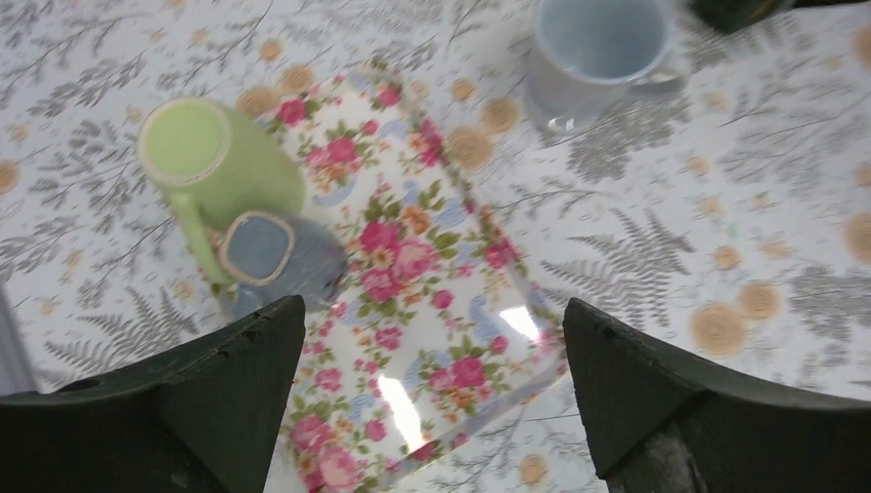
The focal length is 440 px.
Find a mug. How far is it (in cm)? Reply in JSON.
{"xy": [222, 172], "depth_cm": 25.8}
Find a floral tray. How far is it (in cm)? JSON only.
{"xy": [430, 351], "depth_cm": 33.0}
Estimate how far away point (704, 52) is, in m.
0.38
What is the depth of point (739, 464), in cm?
6.2
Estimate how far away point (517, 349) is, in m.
0.33
